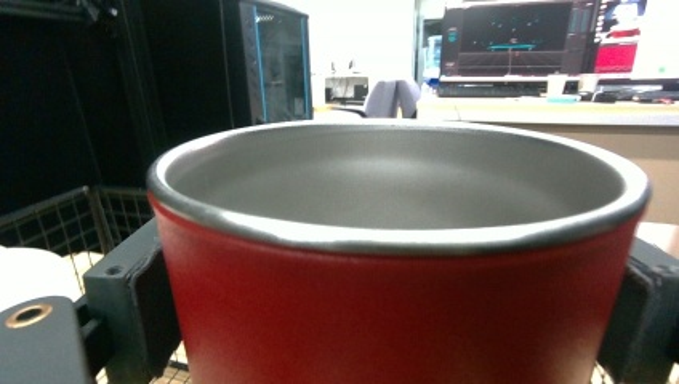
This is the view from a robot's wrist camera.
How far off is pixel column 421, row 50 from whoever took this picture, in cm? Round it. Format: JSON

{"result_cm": 404}

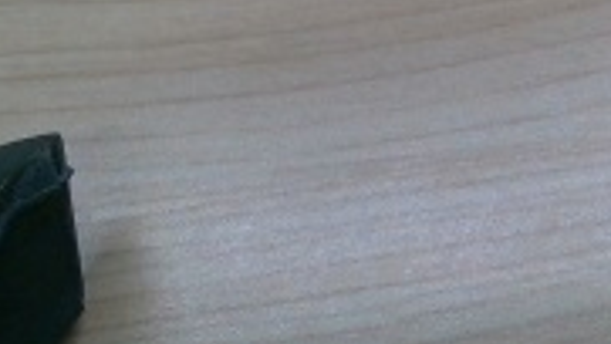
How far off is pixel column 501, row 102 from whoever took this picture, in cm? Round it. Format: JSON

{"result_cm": 11}

